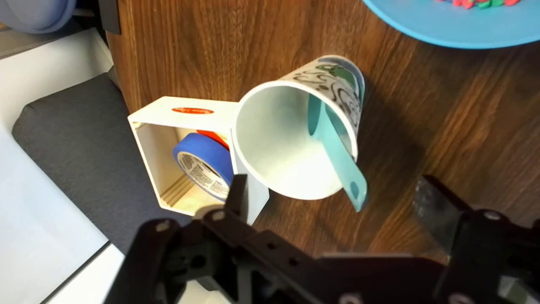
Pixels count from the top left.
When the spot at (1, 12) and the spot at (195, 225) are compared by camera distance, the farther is the spot at (1, 12).
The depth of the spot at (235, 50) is 31.4 centimeters.
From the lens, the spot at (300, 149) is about 25.2 centimeters away.
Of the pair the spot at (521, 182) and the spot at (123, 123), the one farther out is the spot at (123, 123).
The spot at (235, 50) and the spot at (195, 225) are 23.8 centimeters apart.
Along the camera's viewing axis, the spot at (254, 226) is 44.7 centimeters out.
